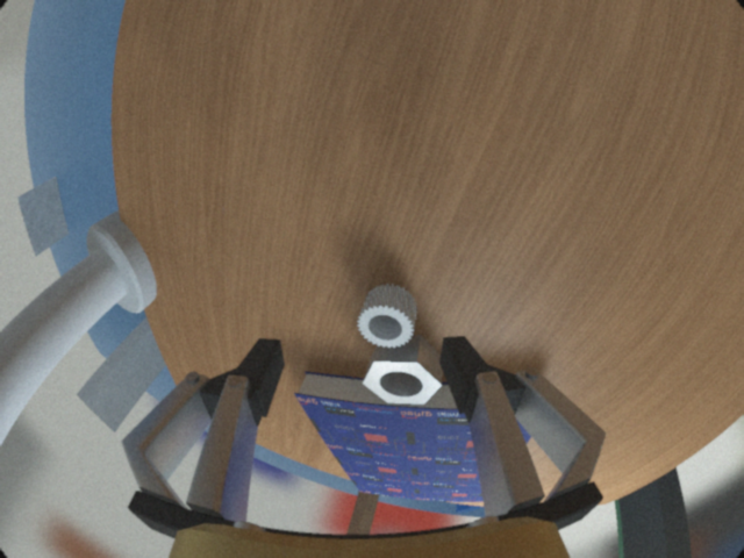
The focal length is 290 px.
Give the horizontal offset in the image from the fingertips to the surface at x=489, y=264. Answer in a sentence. The side offset from the fingertips to the surface at x=489, y=264 works out to 0.06 meters right.
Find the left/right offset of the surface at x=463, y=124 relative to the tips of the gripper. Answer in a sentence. Measured sideways from the fingers, the position of the surface at x=463, y=124 is 0.04 meters right.
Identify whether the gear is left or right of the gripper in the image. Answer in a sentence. In the photo, the gear is found to the right of the gripper.
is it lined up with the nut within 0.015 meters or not No
